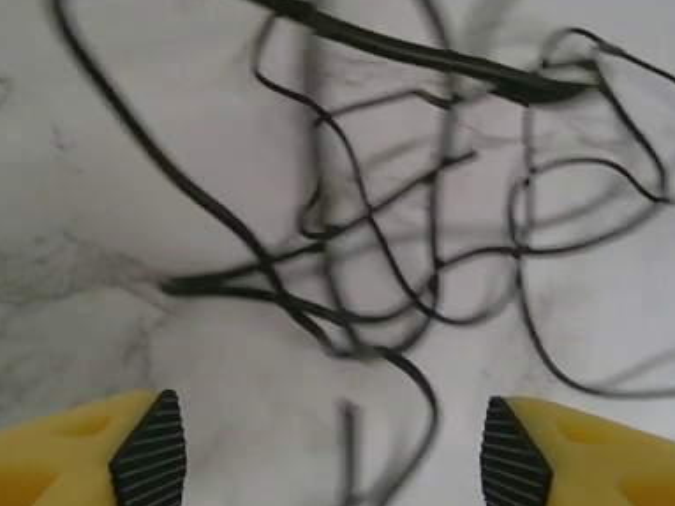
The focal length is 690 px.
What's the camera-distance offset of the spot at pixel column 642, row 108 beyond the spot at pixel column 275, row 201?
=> 5.2 cm
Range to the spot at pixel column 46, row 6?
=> 17.2 cm
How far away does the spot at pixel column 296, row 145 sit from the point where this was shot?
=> 18.9 cm
